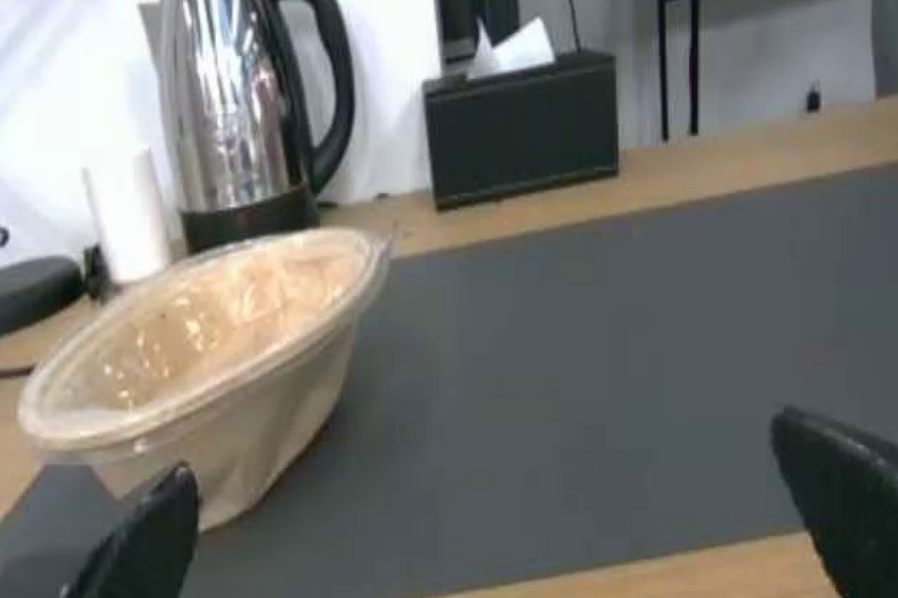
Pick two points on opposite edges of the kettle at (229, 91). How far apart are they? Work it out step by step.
True size ≈ 20.1 cm
Edge pixels: (161, 102), (352, 72)
Apparent size = sqrt((352 - 161)^2 + (102 - 72)^2) = 193 px
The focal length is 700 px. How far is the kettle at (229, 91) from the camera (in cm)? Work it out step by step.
Depth = focal length * true size / apparent size = 700 * 20.1 / 193 = 72.9 cm
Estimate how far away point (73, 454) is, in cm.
25.9
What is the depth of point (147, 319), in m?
0.385
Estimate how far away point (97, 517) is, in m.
0.353
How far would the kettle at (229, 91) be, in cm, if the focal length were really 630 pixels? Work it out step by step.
Depth = focal length * true size / apparent size = 630 * 20.1 / 193 = 65.6 cm
